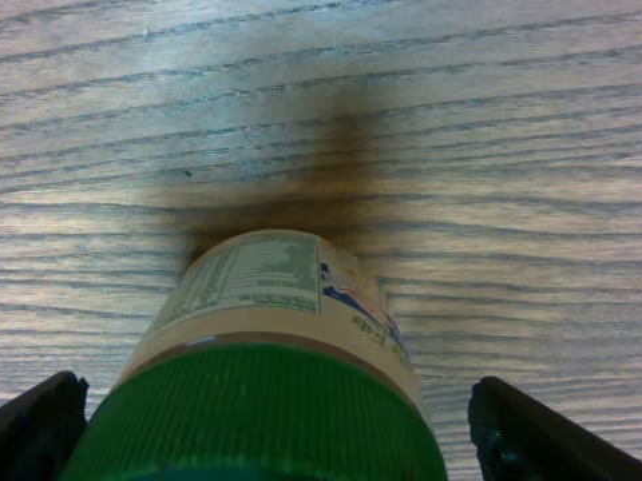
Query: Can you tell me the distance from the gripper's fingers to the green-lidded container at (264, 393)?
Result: It measures 3.8 cm.
